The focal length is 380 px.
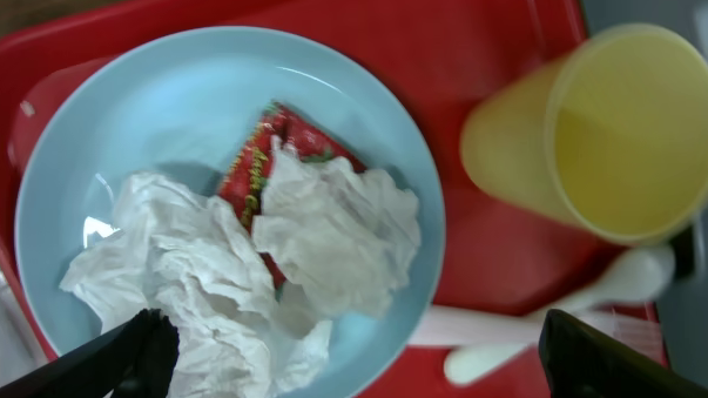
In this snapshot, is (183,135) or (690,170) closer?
(690,170)

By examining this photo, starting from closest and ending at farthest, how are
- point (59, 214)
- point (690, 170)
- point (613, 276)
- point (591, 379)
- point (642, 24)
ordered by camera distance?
point (591, 379) < point (690, 170) < point (59, 214) < point (642, 24) < point (613, 276)

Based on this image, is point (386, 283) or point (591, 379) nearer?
point (591, 379)

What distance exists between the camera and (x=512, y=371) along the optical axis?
0.227 m

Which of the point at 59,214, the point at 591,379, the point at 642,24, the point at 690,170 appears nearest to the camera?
the point at 591,379

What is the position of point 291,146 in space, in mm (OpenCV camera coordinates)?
(-30, -25, 181)

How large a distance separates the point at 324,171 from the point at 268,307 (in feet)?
0.217

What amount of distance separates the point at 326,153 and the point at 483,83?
0.096m

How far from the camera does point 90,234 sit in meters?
0.170

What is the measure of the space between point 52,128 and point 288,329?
0.421ft

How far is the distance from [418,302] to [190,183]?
124 millimetres

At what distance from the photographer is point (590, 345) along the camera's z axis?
7.4 cm

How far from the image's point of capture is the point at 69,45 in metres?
0.161

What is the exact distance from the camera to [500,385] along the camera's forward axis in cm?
22.7

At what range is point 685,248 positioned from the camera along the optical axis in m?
0.213

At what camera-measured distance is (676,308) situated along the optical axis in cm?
23.2

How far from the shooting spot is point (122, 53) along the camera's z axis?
172mm

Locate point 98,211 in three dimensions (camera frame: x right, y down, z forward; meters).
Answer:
(-0.115, 0.006, 0.170)

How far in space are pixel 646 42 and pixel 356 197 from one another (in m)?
0.127

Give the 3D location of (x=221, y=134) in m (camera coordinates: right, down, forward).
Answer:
(-0.063, -0.031, 0.181)

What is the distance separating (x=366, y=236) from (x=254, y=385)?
3.32 inches

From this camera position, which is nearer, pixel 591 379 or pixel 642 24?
pixel 591 379

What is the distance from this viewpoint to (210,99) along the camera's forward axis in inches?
7.04
